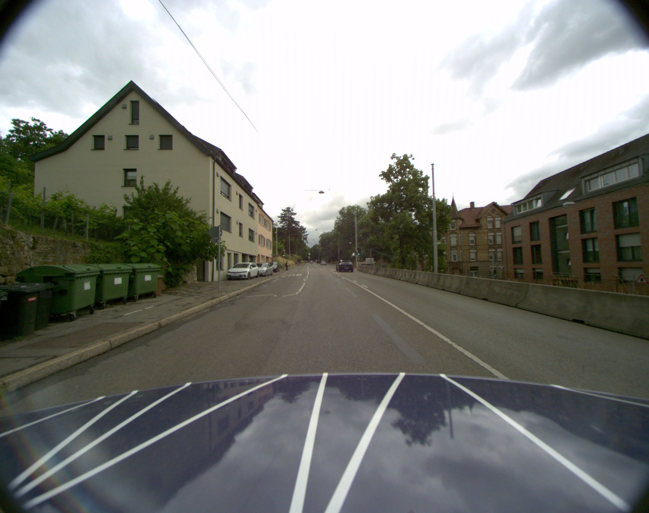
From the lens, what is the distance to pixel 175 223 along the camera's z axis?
422 inches

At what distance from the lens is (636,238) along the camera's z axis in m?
18.1

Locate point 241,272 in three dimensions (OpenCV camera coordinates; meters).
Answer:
(-6.66, 1.05, 18.12)

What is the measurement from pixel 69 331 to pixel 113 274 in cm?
263

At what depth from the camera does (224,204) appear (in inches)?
749

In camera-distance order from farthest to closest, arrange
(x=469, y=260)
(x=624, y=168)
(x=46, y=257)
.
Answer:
1. (x=469, y=260)
2. (x=624, y=168)
3. (x=46, y=257)

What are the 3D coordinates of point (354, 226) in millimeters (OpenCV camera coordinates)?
(6844, -7665, 53729)

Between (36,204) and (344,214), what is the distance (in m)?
49.3

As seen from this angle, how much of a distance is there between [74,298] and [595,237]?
35.0m

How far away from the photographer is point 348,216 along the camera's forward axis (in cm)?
5464

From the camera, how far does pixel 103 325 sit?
6.03 m

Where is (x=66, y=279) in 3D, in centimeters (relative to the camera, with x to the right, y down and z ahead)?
(-647, 52, 568)

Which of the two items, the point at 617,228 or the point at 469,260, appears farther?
the point at 469,260

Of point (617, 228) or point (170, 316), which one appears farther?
point (617, 228)

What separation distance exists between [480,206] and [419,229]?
111 feet

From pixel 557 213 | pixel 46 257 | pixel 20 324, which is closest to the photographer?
pixel 20 324

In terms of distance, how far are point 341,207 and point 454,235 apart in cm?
2515

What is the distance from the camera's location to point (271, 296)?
36.6 feet

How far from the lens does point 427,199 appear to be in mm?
22828

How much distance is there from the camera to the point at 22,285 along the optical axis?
5.37 meters

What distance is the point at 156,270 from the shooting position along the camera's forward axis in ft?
31.3

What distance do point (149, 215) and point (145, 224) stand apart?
47cm
